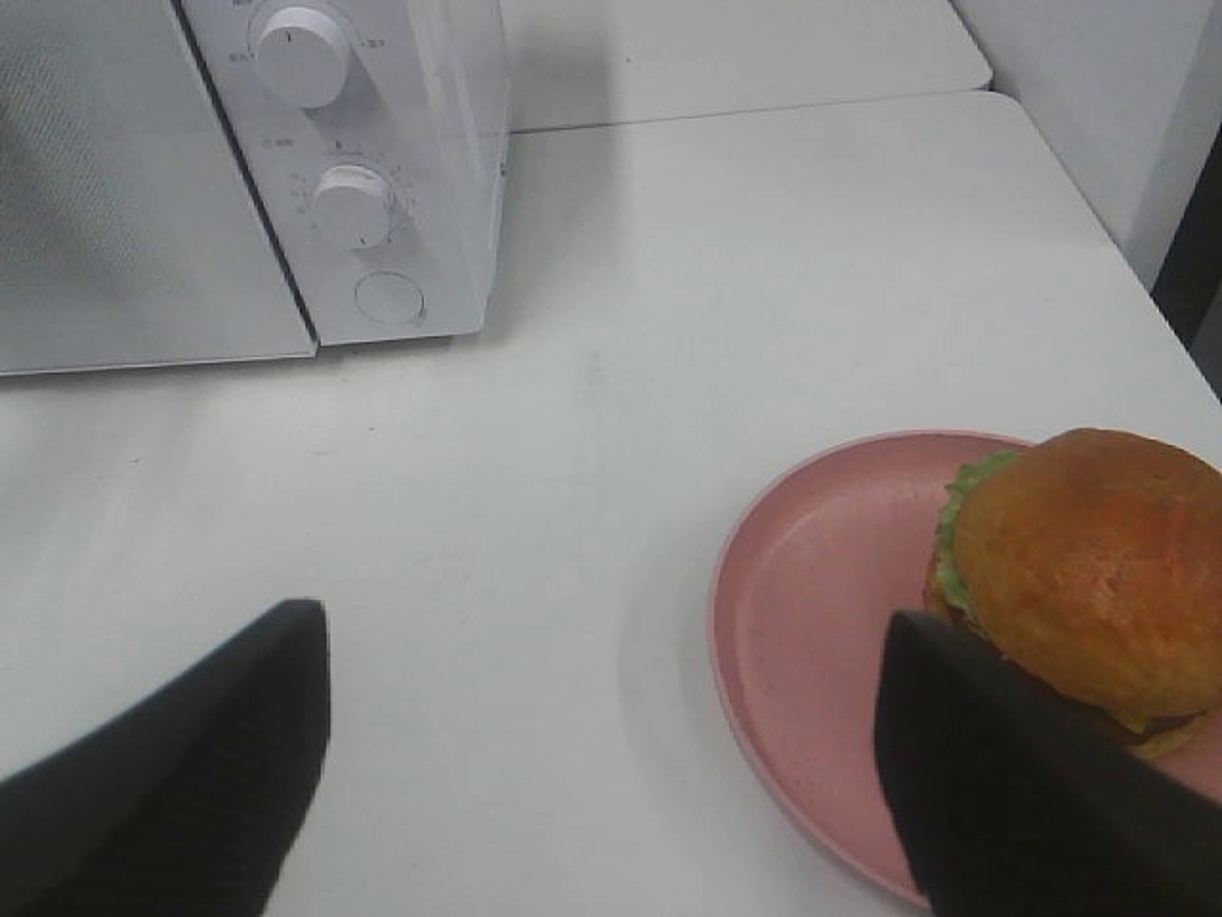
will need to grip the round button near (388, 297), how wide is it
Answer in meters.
0.034 meters

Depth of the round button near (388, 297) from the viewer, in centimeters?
49.8 centimeters

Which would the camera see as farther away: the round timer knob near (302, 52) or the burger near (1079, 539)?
the round timer knob

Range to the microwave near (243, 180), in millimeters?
448 millimeters

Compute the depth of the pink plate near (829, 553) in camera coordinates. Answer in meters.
0.413 meters

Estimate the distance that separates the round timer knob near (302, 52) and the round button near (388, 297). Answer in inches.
5.4 inches

